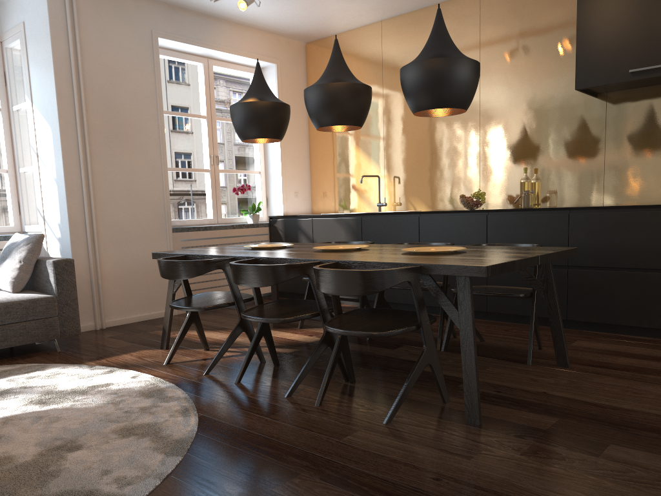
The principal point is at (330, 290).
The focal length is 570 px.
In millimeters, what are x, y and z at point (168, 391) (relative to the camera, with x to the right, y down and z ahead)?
(-856, 528, 3010)

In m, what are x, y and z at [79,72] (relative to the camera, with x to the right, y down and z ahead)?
(-1.99, -1.73, 4.53)

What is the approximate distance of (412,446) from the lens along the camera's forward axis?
7.32 ft

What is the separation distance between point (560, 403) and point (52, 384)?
8.79ft

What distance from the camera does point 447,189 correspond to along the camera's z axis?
5.47 meters

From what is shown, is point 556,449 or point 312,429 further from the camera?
point 312,429

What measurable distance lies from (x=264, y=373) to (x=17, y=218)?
3.28 metres

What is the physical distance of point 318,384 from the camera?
3067 millimetres

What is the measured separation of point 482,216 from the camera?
4.51 m

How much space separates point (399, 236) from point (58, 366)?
9.55ft

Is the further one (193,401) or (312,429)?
(193,401)

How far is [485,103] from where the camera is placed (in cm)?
511

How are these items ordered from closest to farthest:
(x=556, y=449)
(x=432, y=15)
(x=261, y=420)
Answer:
(x=556, y=449), (x=261, y=420), (x=432, y=15)

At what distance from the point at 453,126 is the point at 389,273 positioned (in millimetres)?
3399

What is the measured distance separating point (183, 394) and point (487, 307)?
264cm

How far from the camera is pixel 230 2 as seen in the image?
5084 mm

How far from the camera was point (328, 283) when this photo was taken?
253cm

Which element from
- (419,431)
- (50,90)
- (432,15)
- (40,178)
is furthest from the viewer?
(432,15)

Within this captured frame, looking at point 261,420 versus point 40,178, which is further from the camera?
point 40,178

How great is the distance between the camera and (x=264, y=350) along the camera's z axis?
387 centimetres

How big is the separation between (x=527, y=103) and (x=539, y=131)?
268 mm

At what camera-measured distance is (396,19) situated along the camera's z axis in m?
5.61

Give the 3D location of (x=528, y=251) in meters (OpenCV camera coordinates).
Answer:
(1.03, -0.20, 2.95)
